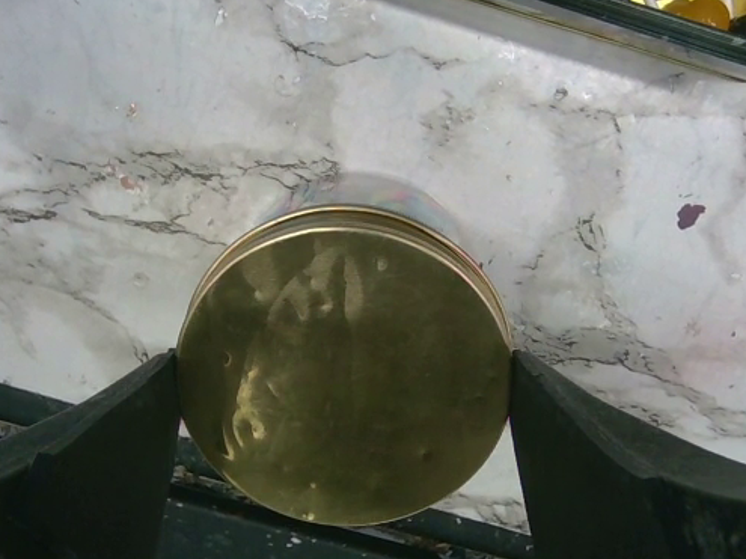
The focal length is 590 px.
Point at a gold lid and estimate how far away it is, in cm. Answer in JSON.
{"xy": [339, 318], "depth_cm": 13.5}
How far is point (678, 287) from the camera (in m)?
0.204
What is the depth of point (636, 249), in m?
0.199
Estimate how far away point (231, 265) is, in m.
0.132
